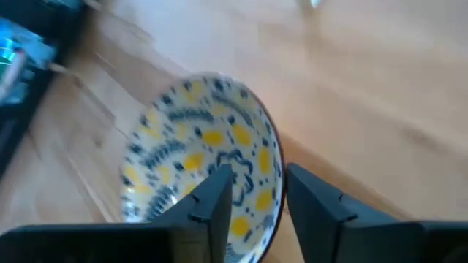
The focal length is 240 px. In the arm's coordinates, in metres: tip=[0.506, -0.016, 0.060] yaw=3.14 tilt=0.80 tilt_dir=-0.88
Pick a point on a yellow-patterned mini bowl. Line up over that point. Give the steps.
Yellow-patterned mini bowl: at (228, 119)
Spot straight below the gripper: (303, 176)
Gap right in the picture ≈ -0.026 m
Gap up in the picture ≈ 0.031 m
Picture right, in the arm's axes = (cos(yaw), sin(yaw)) = (cos(3.14), sin(3.14)) = (-1.000, 0.002)
Picture up, in the arm's axes = (-sin(yaw), cos(yaw)) = (-0.002, -1.000)
Move = gap right × picture right + gap up × picture up = -0.026 × (-1.000, 0.002) + 0.031 × (-0.002, -1.000) = (0.026, -0.031) m
New position = tip + move = (0.506, -0.016) + (0.026, -0.031) = (0.532, -0.047) m
Distance to move = √(0.026² + (-0.031)²) = 0.040 m
Lined up before moving (within 0.02 m)? 0.040 ≥ 0.02, so no
